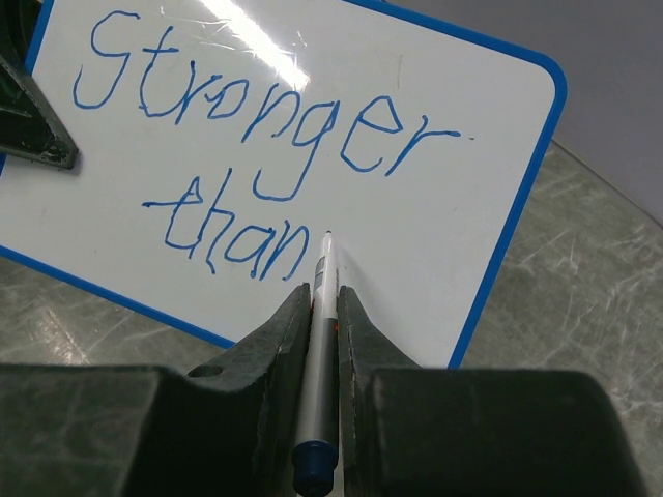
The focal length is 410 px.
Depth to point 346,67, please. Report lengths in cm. approx. 22.8 centimetres
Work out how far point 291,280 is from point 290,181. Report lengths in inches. approx. 2.2 inches
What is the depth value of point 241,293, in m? approx. 0.238 metres
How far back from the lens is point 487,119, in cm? approx. 22.3 centimetres
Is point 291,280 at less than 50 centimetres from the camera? yes
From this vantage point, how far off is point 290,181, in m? approx. 0.237 metres
